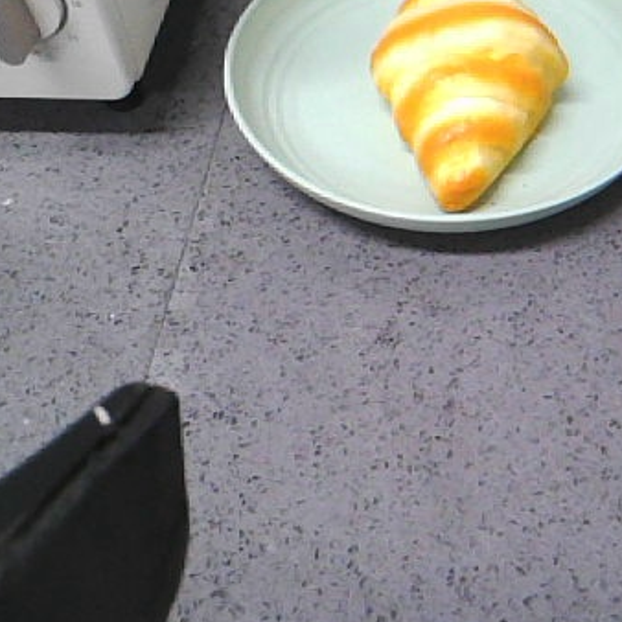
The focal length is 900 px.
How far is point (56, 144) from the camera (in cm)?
40.1
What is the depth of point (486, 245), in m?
0.361
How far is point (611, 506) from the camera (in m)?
0.290
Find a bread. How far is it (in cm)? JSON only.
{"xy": [468, 67], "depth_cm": 36.6}
